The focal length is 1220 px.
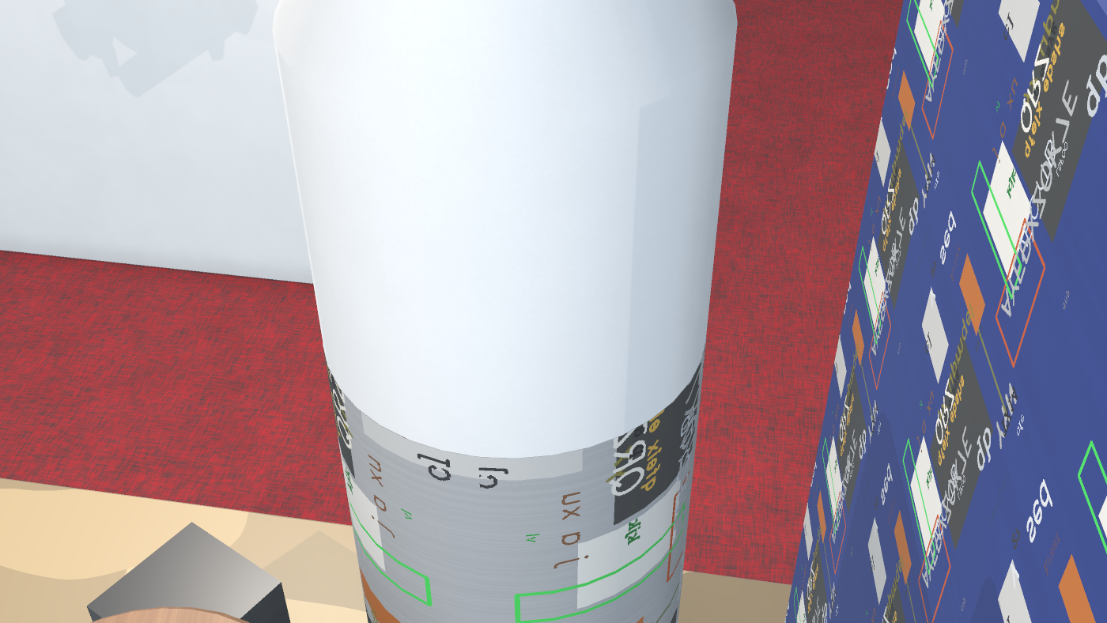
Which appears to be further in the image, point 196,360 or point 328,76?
point 196,360

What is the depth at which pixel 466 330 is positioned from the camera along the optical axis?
227 mm

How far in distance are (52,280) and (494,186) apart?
1.487 metres

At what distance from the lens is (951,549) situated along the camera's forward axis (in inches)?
7.35

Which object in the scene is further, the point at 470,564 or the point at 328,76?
the point at 470,564

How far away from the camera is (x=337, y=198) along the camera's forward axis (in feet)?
0.731

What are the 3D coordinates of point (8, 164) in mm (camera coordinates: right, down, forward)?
(-673, -181, 1504)

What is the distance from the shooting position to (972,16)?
0.185 metres

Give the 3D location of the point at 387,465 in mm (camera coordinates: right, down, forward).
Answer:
(-36, 33, 262)

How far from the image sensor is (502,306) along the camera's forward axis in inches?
8.77

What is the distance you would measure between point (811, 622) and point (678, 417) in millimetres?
78

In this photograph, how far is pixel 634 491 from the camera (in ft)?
0.877

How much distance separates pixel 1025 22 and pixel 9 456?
1337 mm

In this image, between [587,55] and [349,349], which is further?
[349,349]

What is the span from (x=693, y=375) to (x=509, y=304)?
6.1 centimetres

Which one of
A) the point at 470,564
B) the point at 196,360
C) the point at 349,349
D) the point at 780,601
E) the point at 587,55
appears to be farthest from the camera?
the point at 196,360

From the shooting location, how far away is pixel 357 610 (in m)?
0.407

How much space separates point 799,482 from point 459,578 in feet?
3.446

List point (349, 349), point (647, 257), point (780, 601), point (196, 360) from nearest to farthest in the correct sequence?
1. point (647, 257)
2. point (349, 349)
3. point (780, 601)
4. point (196, 360)

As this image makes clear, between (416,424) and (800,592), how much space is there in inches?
5.21

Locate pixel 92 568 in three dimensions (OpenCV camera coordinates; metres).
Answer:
(-0.160, 0.089, 0.421)

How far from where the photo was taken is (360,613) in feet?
1.334

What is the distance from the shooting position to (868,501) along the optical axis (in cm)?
24.6
